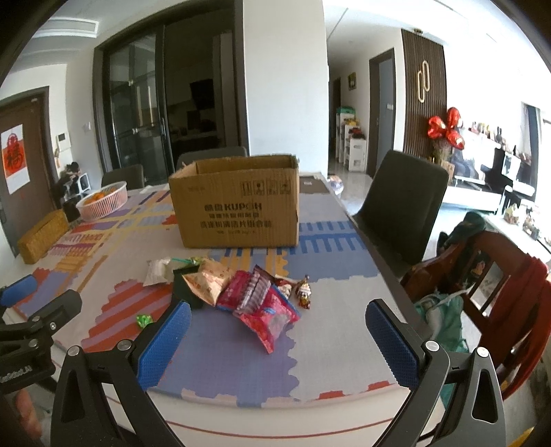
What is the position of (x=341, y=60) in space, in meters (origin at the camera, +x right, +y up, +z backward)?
(1.297, 3.626, -3.092)

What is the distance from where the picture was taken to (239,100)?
4.234 feet

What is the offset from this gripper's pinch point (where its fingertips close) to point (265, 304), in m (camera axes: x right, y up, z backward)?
(-0.017, -0.046, -0.124)

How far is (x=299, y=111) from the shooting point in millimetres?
1339

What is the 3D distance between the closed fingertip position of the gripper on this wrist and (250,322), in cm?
12.0

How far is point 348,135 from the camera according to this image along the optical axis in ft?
11.380

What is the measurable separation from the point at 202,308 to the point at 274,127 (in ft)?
4.739

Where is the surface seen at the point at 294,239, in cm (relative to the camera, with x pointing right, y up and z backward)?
(2.9, -0.5, -38.9)

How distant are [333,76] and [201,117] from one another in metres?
3.473

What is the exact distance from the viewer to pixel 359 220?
37.07 inches

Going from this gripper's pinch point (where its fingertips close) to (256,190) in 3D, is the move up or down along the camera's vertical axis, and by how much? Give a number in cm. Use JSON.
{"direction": "up", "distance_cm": 11.2}

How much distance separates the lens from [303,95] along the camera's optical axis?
1272mm

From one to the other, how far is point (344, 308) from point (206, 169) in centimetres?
41.0

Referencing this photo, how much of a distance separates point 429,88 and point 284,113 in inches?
76.67

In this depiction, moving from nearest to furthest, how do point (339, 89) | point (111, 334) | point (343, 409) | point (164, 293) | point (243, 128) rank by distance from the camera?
point (343, 409), point (111, 334), point (164, 293), point (243, 128), point (339, 89)

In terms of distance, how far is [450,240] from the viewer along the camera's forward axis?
41.7 centimetres

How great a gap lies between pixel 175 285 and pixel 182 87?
2361mm

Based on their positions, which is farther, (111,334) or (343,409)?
(111,334)

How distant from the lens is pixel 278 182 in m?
0.330

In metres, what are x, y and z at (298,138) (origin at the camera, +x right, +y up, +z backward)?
(0.149, 0.731, -1.450)

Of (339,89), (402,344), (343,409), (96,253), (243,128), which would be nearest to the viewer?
(402,344)

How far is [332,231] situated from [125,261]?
1.516 ft

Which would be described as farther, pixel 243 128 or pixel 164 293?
pixel 243 128

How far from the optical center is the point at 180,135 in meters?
2.591

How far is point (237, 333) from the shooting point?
0.249 m

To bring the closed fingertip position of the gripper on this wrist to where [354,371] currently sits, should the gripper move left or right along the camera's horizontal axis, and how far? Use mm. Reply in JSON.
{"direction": "right", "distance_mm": 84}

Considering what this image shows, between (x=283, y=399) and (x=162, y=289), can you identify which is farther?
(x=162, y=289)
